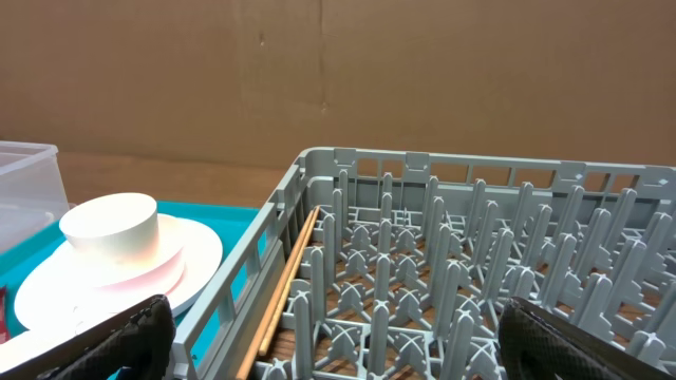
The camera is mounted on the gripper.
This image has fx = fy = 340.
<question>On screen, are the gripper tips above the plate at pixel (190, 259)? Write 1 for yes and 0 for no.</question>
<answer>0.</answer>
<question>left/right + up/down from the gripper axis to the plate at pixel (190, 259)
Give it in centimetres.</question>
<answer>In the gripper's frame, pointing the fingers straight at the plate at pixel (190, 259) calls for a shift of 16.2 centimetres to the left and 15.7 centimetres down.</answer>
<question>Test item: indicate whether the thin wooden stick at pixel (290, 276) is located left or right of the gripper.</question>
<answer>Confirmed: left.</answer>
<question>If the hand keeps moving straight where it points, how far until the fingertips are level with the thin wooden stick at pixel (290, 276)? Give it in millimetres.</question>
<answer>202 millimetres ahead.</answer>
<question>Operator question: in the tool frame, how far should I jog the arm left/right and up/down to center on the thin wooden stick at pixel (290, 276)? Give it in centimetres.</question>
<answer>The gripper should go 4.5 centimetres to the left and 14.9 centimetres down.</answer>
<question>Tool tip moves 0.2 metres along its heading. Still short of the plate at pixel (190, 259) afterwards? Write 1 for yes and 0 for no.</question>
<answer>1</answer>
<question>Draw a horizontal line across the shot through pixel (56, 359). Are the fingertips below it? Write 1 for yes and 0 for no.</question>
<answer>0.</answer>
